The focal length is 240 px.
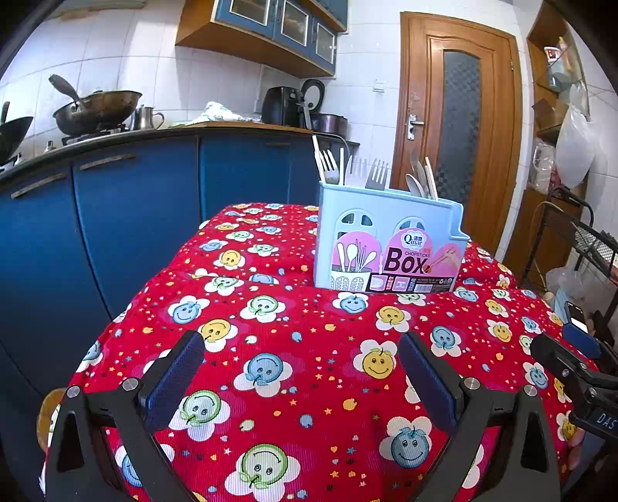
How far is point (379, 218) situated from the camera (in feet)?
0.738

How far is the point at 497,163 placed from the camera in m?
1.020

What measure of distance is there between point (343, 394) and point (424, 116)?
1623 millimetres

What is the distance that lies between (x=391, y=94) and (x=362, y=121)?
0.948 feet

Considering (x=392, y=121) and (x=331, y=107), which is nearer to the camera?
(x=392, y=121)

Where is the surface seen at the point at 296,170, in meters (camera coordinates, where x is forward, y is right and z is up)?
(1.038, -0.035, 0.431)

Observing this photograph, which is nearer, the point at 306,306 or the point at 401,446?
the point at 401,446

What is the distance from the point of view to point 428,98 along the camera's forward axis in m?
1.088

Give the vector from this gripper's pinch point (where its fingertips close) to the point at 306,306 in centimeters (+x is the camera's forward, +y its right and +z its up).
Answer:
(9.3, 0.3, -0.5)

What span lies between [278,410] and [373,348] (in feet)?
0.299

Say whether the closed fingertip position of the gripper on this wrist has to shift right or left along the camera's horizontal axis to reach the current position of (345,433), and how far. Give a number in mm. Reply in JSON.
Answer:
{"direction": "right", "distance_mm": 25}

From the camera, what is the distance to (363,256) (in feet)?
0.786

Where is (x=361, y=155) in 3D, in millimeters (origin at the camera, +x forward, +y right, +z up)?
(1516, 406, 763)

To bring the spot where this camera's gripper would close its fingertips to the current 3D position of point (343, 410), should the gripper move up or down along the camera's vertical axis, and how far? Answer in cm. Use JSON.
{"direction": "down", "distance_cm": 5.9}

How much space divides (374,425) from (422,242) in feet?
0.618

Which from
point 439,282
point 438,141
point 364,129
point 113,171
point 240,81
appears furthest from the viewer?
point 364,129

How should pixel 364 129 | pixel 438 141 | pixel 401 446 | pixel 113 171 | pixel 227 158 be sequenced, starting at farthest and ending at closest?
pixel 364 129, pixel 438 141, pixel 227 158, pixel 113 171, pixel 401 446

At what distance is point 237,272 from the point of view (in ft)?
0.927

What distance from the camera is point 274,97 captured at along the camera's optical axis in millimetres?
1073

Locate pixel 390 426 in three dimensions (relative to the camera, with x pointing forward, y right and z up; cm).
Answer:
(11.7, 5.4, -10.2)

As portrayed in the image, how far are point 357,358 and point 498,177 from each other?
1601 mm

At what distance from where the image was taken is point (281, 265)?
30.5 centimetres

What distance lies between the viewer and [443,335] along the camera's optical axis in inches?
7.41

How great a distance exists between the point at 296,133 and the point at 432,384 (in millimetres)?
1056

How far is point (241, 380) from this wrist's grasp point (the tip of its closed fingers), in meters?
0.064

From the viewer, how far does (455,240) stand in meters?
0.236

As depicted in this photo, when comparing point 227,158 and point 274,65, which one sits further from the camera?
point 274,65
